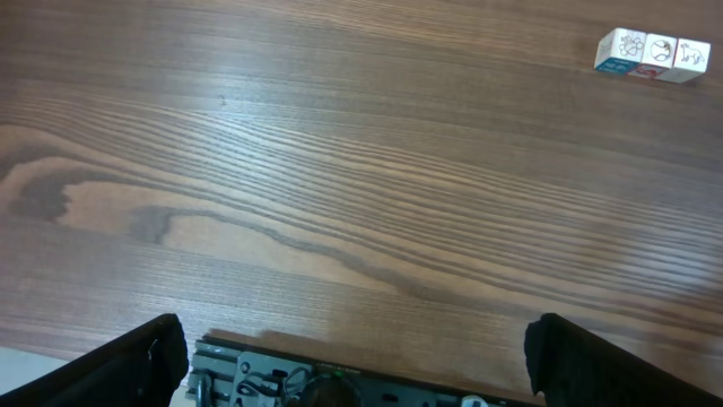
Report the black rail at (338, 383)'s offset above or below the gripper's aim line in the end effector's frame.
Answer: Down 23.5 centimetres.
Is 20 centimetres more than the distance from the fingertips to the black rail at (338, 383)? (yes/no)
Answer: No.
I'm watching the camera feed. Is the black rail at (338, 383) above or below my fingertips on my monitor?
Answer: Below.
